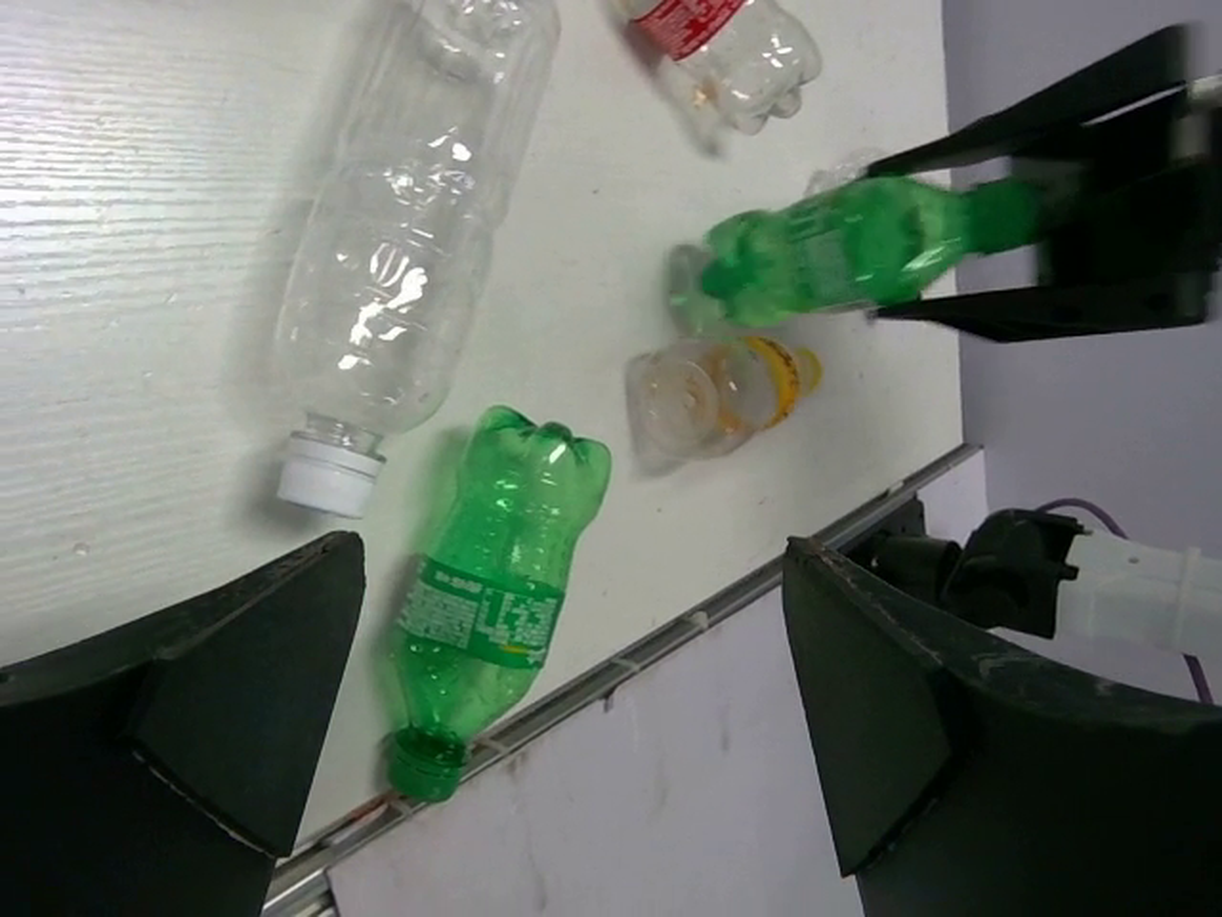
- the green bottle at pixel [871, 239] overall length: 0.157m
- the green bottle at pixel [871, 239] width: 0.058m
